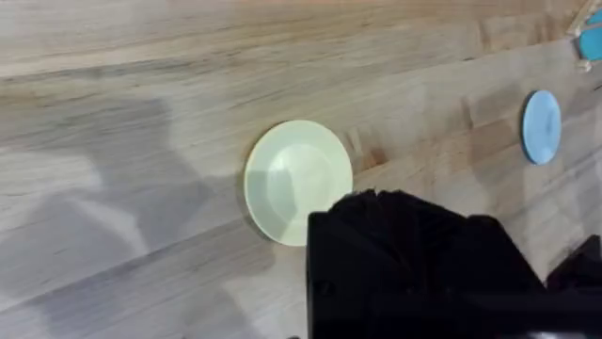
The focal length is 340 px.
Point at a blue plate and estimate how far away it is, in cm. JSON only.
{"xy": [542, 122], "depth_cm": 53.9}
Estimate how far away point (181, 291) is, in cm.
26.6
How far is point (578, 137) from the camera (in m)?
0.619
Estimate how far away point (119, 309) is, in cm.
24.4
